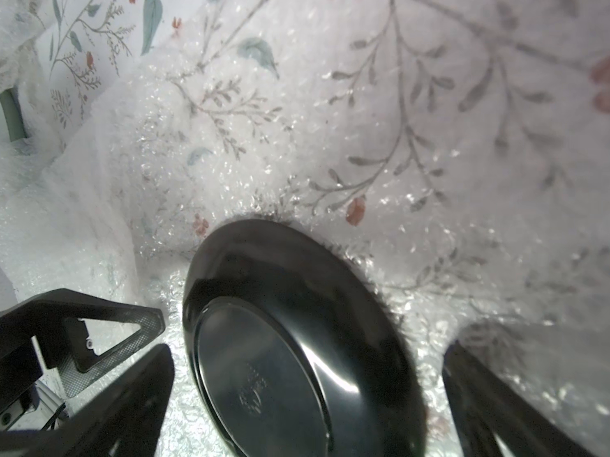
**Question:** Tell me the sideways distance I'd have to cover to line up with the bubble wrap at (x=458, y=117). Use m.
**Answer:** right by 0.045m

**Question:** Tell me whether the jaws would still fall short of the bubble wrap at (x=458, y=117) once pushed 0.01m along their axis.
**Answer:** yes

